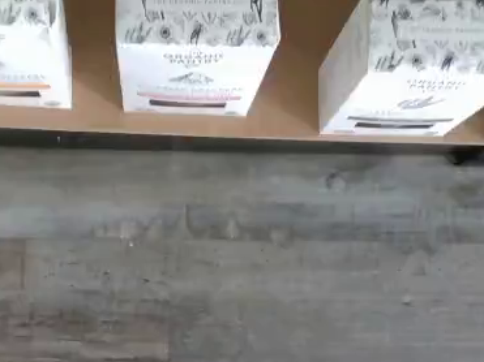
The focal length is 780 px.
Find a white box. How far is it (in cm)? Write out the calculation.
Pixel: (196, 24)
Edge pixels: (116, 37), (279, 37)
Size in the image = 279 - 116 = 163 px
Physical size ~ 12.0 cm
Distance = focal length * physical size / size in the image = 780 * 12.0 / 163 = 57.4 cm
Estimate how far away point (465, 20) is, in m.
0.585
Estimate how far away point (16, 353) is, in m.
0.794
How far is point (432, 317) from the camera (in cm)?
81.9
